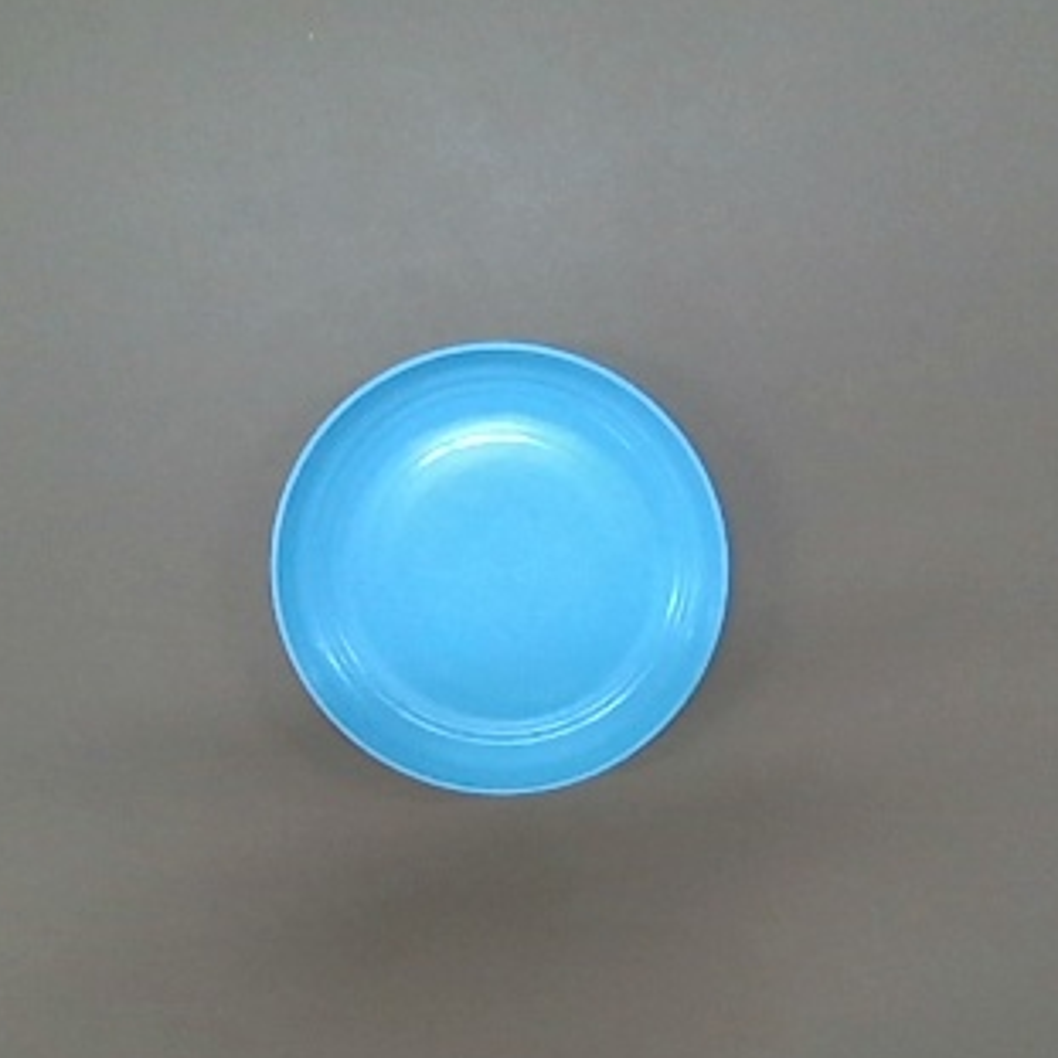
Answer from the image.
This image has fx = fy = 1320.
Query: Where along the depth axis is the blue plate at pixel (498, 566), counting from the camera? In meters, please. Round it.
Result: 0.59 m
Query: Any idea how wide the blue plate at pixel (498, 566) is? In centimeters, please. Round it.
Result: 20 cm
